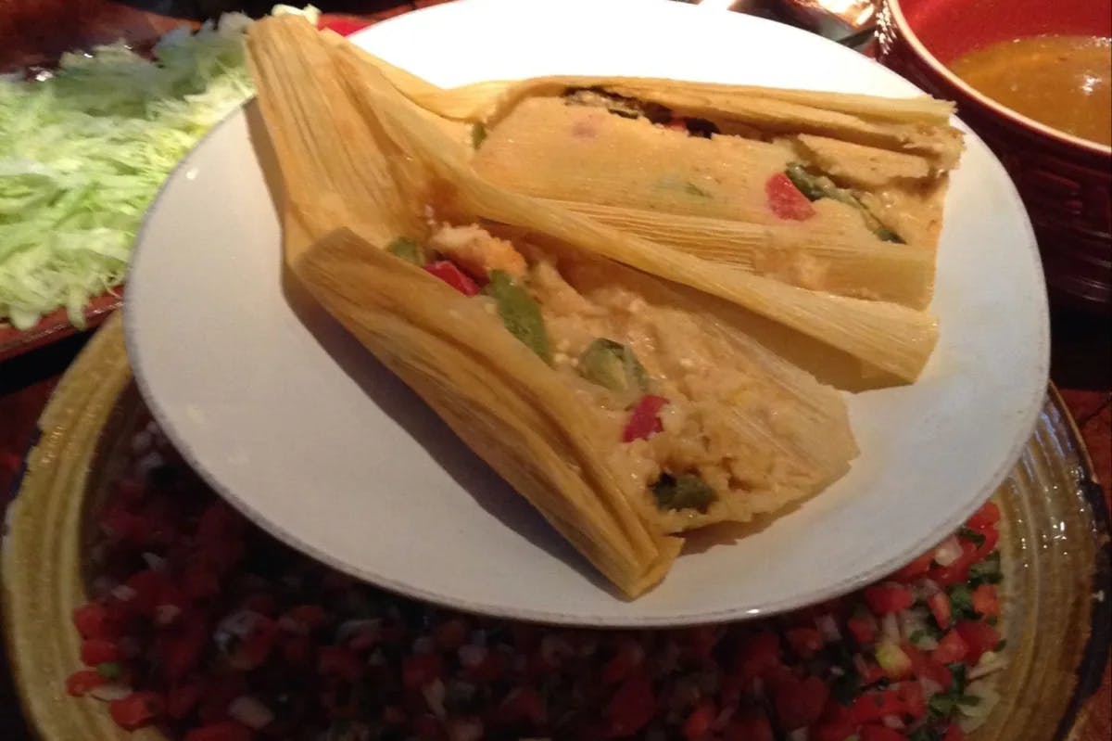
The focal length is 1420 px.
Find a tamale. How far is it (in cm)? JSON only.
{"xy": [544, 324], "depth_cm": 35.2}
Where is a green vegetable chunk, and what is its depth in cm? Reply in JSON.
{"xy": [839, 195], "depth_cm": 38.0}
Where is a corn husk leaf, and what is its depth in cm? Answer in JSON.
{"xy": [749, 290], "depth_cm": 35.1}
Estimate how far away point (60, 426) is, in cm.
45.2
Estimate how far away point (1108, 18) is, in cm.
51.6
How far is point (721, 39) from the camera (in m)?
0.436
